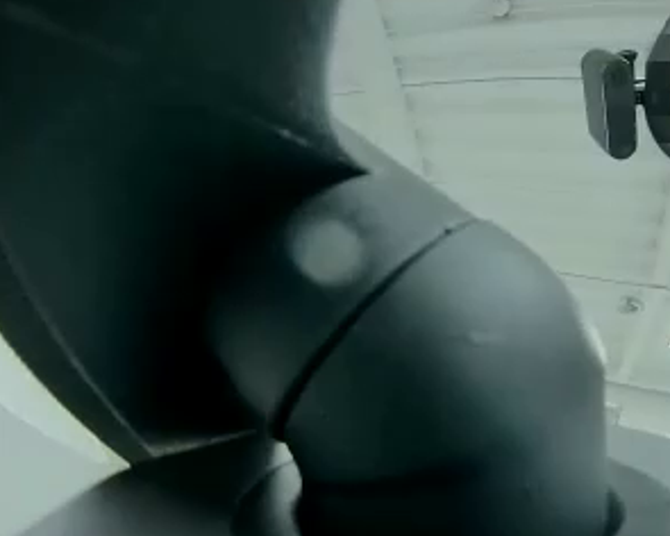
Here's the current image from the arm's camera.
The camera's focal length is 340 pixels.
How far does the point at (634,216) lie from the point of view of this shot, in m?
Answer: 1.57m
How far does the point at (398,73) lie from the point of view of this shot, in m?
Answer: 1.99m
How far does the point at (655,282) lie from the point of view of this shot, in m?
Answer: 1.68m
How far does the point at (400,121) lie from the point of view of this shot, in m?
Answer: 2.19m
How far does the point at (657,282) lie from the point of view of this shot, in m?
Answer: 1.66m
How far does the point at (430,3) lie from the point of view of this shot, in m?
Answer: 1.52m
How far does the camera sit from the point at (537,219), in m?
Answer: 2.11m
